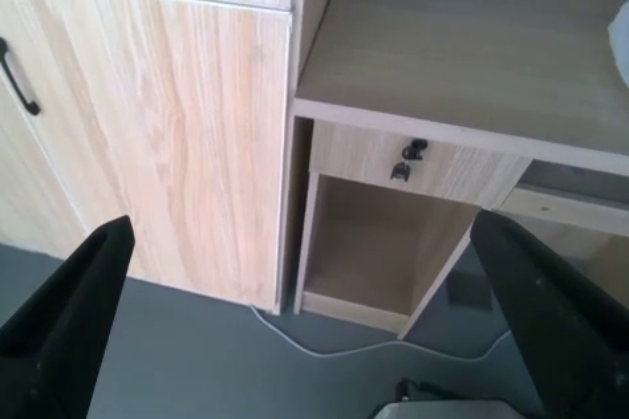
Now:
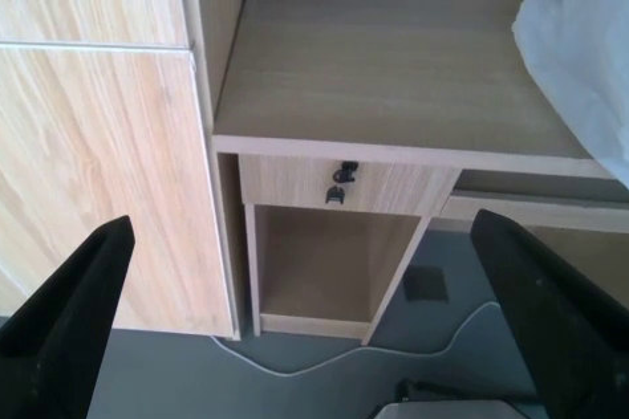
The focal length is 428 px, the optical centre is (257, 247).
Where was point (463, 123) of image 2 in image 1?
[541, 115]
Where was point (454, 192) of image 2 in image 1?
[520, 185]
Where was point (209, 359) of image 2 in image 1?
[246, 329]
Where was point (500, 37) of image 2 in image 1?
[595, 37]
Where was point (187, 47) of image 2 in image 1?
[288, 8]
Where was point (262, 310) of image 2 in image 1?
[305, 288]
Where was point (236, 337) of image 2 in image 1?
[276, 311]
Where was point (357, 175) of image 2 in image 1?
[425, 154]
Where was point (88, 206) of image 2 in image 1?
[166, 156]
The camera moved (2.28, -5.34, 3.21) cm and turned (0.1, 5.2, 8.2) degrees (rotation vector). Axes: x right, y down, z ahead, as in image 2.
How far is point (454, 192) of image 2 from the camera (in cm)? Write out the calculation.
In image 1: (520, 185)
Lens distortion: small
With the camera's turn undone = (520, 185) rotated by (-0.1, -5.2, -8.2) degrees = (459, 156)
Parallax in y = 156 - 192 = -36 px
Pixels from centre = 156 - 247 = -91 px
Depth = (focal length * move down - pixels from centre * move ahead) / parallax = (428 * (-5.34) - (-91) * 3.21) / (-36) = (-2285.52 - (-292.11)) / (-36) = -1993.41 / (-36) = 55.4 cm
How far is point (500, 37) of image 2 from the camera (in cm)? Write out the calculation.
In image 1: (595, 37)
Lens distortion: too large to triangulate
Depth ≈ 59.0 cm
